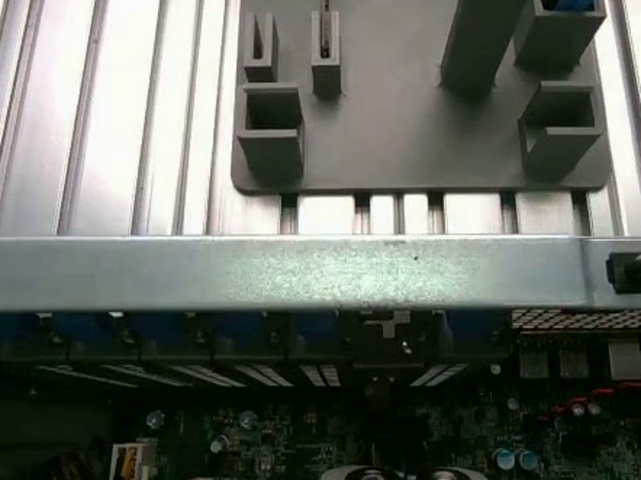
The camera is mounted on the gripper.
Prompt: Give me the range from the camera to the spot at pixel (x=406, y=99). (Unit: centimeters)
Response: Roughly 32.5 cm.

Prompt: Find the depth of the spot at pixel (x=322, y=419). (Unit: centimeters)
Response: Depth: 25.5 cm.

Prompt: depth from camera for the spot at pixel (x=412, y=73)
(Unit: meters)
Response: 0.330 m or so.

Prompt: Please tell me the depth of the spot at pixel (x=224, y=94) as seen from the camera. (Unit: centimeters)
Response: Its depth is about 33.7 cm.

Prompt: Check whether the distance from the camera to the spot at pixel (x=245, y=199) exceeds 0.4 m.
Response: no

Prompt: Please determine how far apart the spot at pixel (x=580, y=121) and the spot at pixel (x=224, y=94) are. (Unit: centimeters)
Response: That's roughly 19.7 cm.

